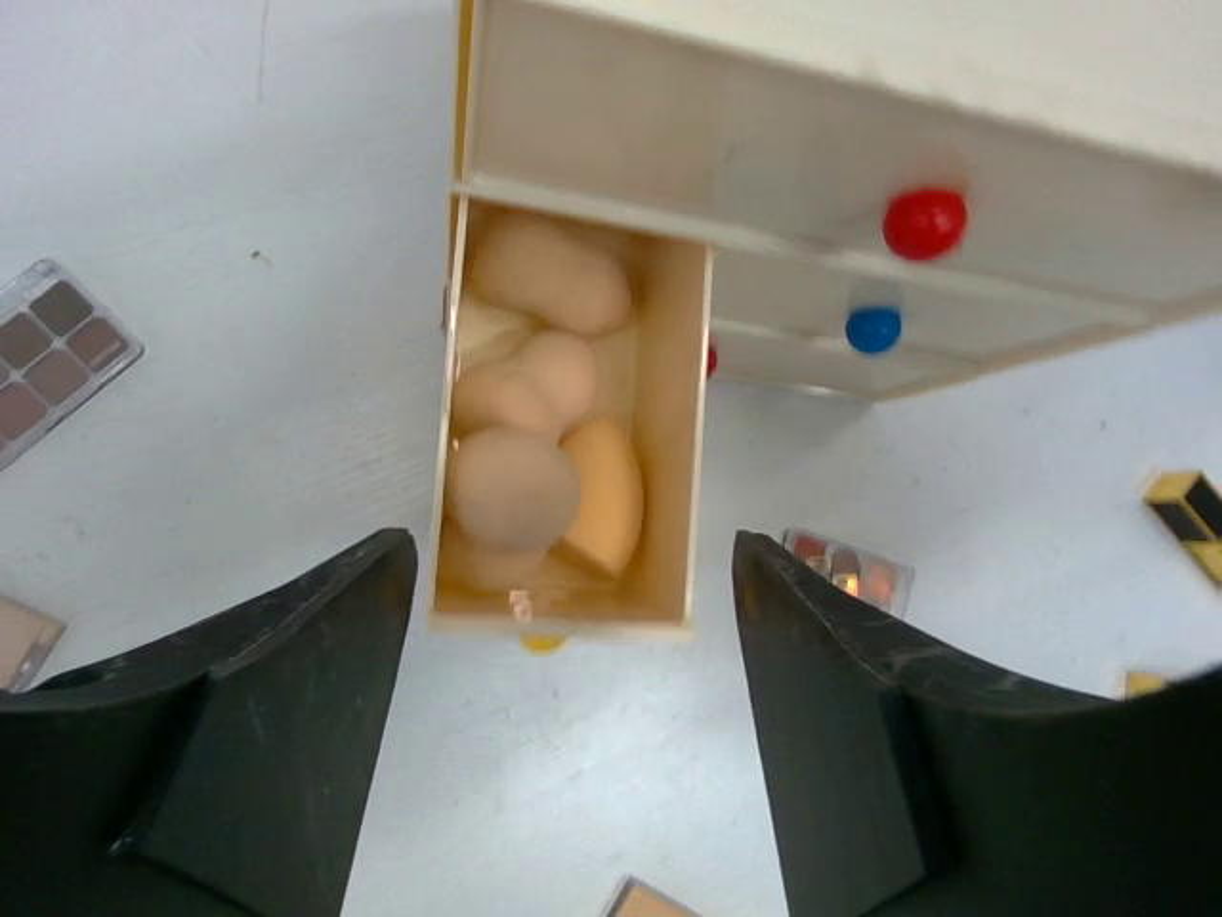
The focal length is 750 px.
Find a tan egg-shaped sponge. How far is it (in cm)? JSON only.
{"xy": [510, 486], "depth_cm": 20.9}
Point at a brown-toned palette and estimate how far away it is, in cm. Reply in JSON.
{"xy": [65, 344], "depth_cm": 31.4}
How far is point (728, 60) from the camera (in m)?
0.14
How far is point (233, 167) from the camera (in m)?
0.34
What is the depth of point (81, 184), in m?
0.32
